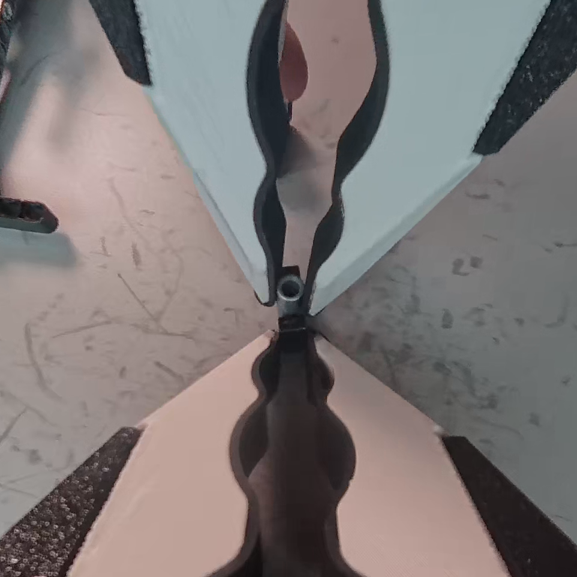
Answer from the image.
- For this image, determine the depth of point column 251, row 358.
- 119 mm.
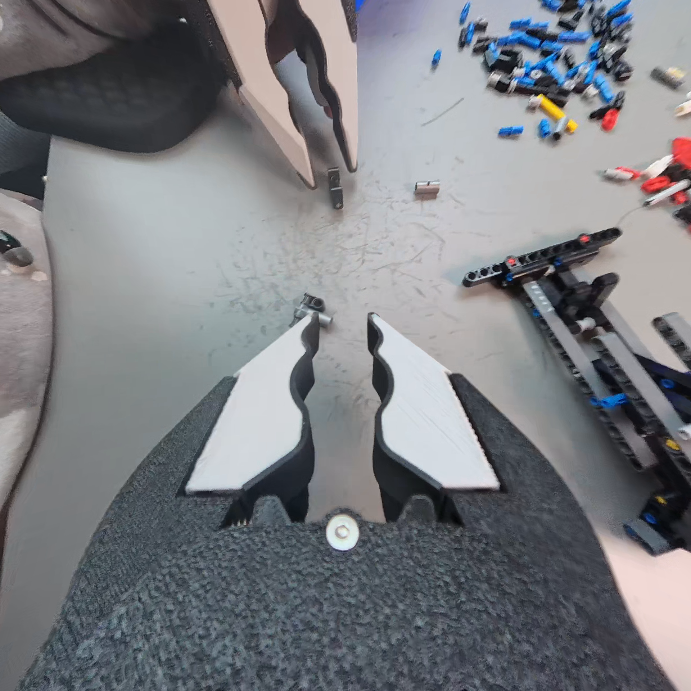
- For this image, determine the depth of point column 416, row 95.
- 234 mm.
